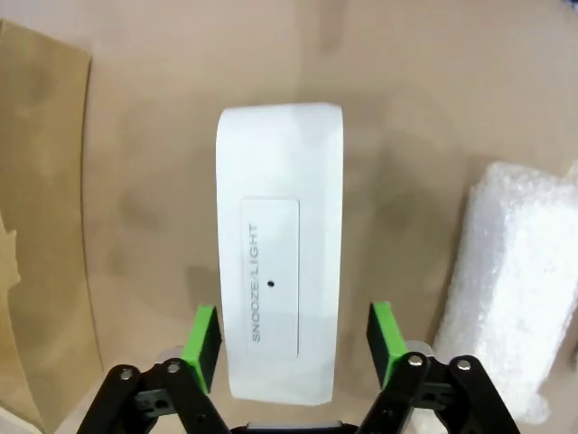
For the unwrapped clock at pixel 280,181 versus the table at pixel 434,108, the deeper object is the table.
The depth at the point at 87,70 is 17.6 centimetres.
From the camera's viewpoint, the farther of the point at 291,312 and the point at 41,318 is the point at 41,318.
Measured in 3D, the distance from the unwrapped clock at pixel 280,181 to the table at pixel 434,108 is 12.2 centimetres.
Of the point at 463,377 and the point at 78,262, nearest the camera position is the point at 463,377.
Going straight from the point at 169,221 to the point at 87,70 covers 12.0 centimetres.
The image puts the point at 347,387 at a depth of 21.2 centimetres.
The estimated distance from the point at 78,262 to the point at 463,377 is 22.7 centimetres.
